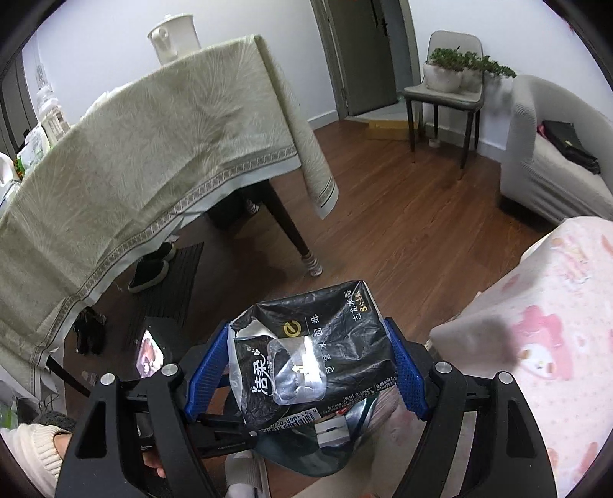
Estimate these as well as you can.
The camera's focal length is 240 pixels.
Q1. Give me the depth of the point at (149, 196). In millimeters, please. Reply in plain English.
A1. In this image, the depth of the point at (149, 196) is roughly 318 mm.

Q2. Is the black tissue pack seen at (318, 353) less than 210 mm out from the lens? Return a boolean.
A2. true

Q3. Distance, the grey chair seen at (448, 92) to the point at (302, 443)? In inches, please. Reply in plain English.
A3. The real-world distance between the grey chair seen at (448, 92) and the point at (302, 443) is approximately 60.4 in.

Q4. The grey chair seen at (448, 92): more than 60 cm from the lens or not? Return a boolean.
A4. true

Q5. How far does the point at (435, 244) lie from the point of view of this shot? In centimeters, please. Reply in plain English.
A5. In this image, the depth of the point at (435, 244) is roughly 77.7 cm.

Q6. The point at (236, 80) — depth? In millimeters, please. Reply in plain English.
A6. From the lens, the point at (236, 80) is about 300 mm away.

